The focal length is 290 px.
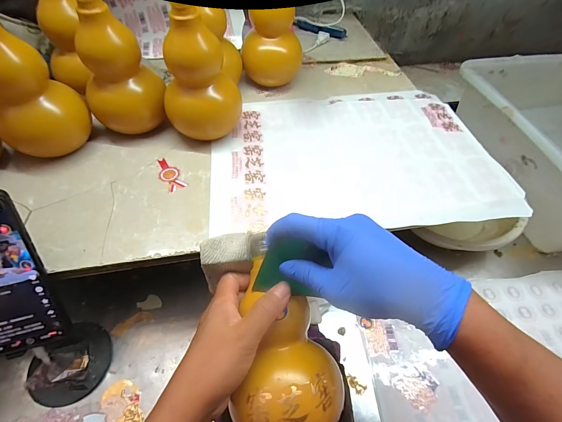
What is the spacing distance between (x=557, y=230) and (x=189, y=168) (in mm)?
537

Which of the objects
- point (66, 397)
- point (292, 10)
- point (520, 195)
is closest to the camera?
point (66, 397)

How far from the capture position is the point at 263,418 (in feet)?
0.74

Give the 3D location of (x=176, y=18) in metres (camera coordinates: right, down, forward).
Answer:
(-0.112, -0.206, 0.315)

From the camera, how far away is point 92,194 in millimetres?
359

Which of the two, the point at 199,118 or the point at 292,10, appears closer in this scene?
the point at 199,118

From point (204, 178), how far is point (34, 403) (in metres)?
0.32

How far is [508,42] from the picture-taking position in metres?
0.80

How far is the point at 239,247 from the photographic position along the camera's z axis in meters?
0.30

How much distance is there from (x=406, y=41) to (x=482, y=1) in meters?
0.18

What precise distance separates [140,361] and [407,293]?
34.0cm

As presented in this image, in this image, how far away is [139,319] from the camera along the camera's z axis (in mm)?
397

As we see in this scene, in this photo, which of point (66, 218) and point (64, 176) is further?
point (64, 176)

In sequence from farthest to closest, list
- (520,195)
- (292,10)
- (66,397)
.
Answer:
(292,10)
(520,195)
(66,397)

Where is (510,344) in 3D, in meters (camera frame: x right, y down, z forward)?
(0.142, 0.083, 0.182)

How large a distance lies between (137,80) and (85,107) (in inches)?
2.98

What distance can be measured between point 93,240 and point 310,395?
26.9 cm

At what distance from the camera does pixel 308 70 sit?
1.786 feet

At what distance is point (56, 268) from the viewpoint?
300 mm

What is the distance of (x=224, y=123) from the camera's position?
41.1 cm

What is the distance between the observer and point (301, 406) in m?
0.23

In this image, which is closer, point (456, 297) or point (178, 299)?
point (456, 297)

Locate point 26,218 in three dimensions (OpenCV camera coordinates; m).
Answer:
(-0.290, 0.008, 0.335)
